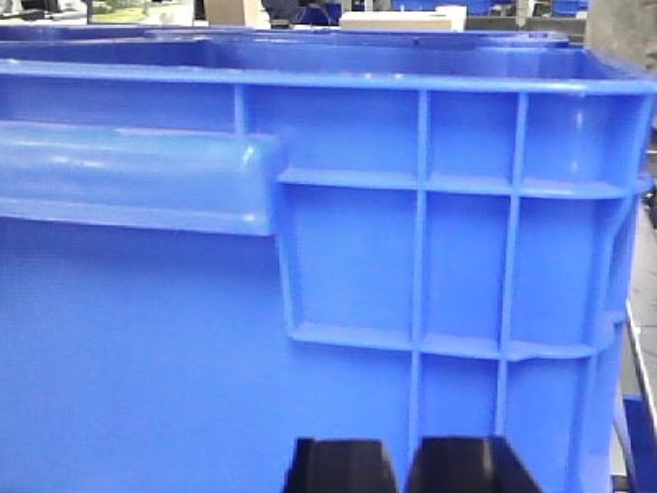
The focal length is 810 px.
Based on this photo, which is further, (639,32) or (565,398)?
(639,32)

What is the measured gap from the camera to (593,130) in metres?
0.218

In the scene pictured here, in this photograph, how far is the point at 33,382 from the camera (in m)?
0.285

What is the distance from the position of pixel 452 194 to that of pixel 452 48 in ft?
1.413

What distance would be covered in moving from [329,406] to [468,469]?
0.163 m

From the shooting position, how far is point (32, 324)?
27.8 cm

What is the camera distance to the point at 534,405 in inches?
9.71

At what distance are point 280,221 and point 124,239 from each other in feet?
0.179

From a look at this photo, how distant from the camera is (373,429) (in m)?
0.259

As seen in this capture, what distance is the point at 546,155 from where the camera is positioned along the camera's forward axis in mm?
221

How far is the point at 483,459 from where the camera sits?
0.102 m

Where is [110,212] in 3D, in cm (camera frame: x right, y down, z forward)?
(-6.1, -0.9, 23.7)

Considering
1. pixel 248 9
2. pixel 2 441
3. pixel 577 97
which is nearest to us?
pixel 577 97

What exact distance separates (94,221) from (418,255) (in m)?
0.093

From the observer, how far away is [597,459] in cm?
27.1

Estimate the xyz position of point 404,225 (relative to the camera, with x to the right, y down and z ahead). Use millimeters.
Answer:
(22, -6, 235)

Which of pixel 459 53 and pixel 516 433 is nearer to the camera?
pixel 516 433

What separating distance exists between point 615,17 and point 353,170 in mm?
2076

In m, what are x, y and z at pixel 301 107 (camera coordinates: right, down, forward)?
(-0.007, -0.039, 0.231)

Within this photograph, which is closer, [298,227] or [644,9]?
[298,227]

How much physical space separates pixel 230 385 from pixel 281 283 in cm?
4.2

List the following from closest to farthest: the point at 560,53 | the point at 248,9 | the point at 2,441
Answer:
the point at 2,441
the point at 560,53
the point at 248,9

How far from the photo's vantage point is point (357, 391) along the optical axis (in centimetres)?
25.6
